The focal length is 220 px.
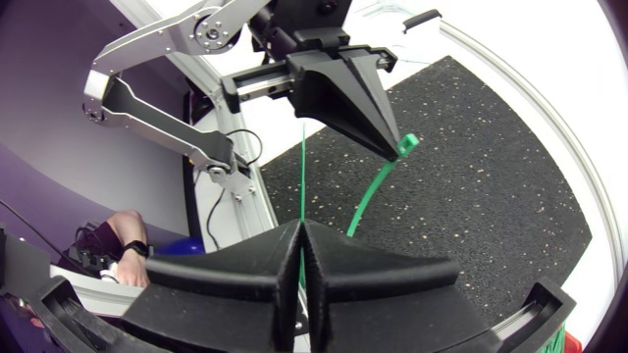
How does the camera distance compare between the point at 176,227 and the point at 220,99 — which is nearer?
the point at 220,99

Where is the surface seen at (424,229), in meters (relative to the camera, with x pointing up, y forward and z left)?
(-0.110, 0.330, -0.203)

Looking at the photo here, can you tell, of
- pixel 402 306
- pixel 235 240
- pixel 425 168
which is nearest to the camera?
pixel 402 306

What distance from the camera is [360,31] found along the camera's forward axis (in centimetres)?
63.9

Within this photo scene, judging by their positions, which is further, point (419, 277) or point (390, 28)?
point (390, 28)

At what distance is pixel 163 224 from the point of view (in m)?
1.382

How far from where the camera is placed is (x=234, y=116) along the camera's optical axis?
63.4 centimetres

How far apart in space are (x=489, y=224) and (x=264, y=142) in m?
0.547

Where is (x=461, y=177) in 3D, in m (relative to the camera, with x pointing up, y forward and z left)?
(-0.023, 0.334, -0.286)

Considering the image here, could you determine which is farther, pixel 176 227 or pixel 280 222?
pixel 176 227

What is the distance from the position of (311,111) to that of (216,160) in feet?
0.919

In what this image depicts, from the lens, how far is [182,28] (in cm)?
17.8

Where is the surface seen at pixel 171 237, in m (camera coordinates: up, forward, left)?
(-0.530, 1.360, 0.976)

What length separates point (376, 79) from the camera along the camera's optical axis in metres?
0.144

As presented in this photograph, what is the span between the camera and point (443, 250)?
300mm

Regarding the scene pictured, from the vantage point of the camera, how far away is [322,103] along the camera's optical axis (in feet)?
0.541

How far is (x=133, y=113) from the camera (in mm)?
266

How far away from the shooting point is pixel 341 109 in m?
0.159

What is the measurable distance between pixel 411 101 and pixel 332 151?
214 millimetres

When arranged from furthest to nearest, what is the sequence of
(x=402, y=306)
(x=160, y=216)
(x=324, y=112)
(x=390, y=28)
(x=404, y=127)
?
(x=160, y=216), (x=390, y=28), (x=404, y=127), (x=324, y=112), (x=402, y=306)

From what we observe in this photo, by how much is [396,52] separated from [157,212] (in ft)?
5.715

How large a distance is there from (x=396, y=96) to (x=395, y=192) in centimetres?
22.8

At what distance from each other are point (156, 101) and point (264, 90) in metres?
2.507
